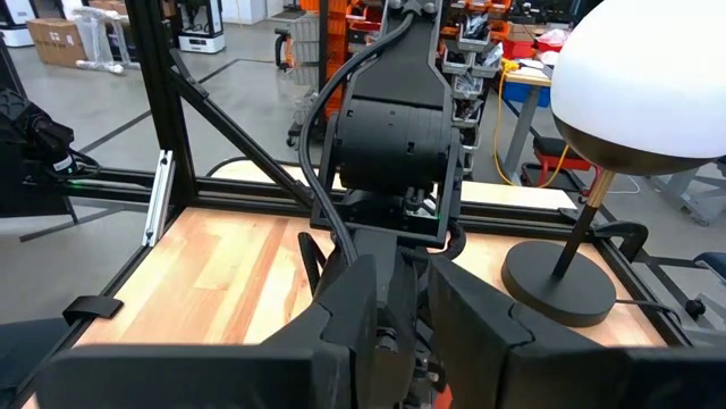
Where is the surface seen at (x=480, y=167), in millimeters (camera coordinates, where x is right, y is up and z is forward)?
(822, 274, 2588)

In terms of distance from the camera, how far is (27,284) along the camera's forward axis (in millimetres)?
1477

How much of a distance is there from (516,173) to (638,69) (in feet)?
7.826

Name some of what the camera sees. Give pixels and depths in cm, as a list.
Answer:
- lamp [635,91]: 32.9 cm

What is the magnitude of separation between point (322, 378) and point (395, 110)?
17.5cm

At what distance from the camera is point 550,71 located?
6.677ft

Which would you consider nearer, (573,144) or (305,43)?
(573,144)

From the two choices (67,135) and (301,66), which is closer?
(67,135)

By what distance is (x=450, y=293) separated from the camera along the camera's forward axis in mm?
83

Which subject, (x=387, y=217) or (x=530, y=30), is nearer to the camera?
(x=387, y=217)

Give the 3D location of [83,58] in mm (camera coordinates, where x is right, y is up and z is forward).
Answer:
(-2955, 1547, 3771)

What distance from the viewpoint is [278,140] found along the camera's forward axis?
2.732 metres

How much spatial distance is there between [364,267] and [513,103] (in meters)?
3.883

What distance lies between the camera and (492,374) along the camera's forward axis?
0.063 m

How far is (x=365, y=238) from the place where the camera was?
0.186m

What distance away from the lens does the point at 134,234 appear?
5.822 feet

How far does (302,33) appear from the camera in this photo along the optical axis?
2.436m

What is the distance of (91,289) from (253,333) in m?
1.462
